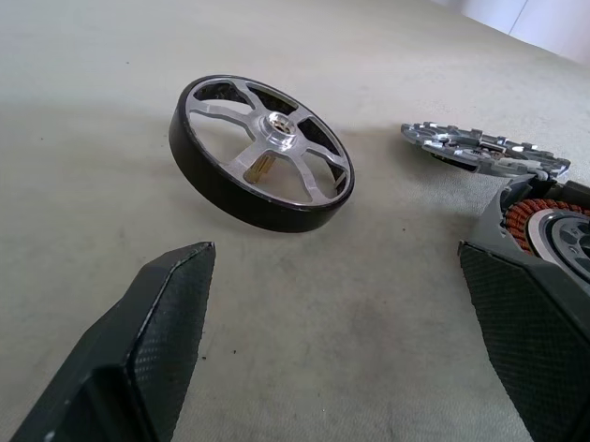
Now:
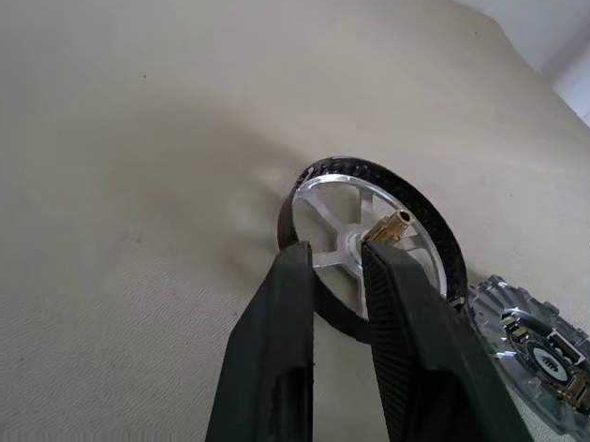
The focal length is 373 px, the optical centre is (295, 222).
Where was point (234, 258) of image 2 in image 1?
[233, 142]
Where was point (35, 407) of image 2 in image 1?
[141, 217]
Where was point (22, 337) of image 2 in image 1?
[118, 191]
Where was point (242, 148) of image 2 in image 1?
hidden
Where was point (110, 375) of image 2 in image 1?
[178, 201]
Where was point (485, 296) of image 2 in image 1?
[421, 130]
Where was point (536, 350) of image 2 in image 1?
[465, 149]
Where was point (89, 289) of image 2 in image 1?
[146, 167]
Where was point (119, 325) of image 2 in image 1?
[173, 180]
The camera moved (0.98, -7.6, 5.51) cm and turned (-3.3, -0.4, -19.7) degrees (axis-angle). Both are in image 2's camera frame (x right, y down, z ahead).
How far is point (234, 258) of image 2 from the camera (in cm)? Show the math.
In image 1: (233, 142)
Lens distortion: small
With the camera's turn undone = (233, 142) rotated by (3.3, 0.4, 19.7) degrees = (269, 104)
Shift in y = 104 − 258 = -154 px
Pixels from centre = 104 − 222 = -118 px
Depth = (focal length × move down − pixels from centre × move ahead) / shift = (373 × (-7.6) − (-118) × 5.51) / (-154) = (-2834.8 − (-650.18)) / (-154) = -2184.62 / (-154) = 14.2 cm
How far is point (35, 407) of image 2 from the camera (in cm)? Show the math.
In image 1: (141, 217)
Lens distortion: small
With the camera's turn undone = (141, 217) rotated by (3.3, 0.4, 19.7) degrees = (157, 144)
Shift in y = 144 − 407 = -263 px
Pixels from centre = 144 − 222 = -78 px
Depth = (focal length × move down − pixels from centre × move ahead) / shift = (373 × (-7.6) − (-78) × 5.51) / (-263) = (-2834.8 − (-429.78)) / (-263) = -2405.02 / (-263) = 9.1 cm
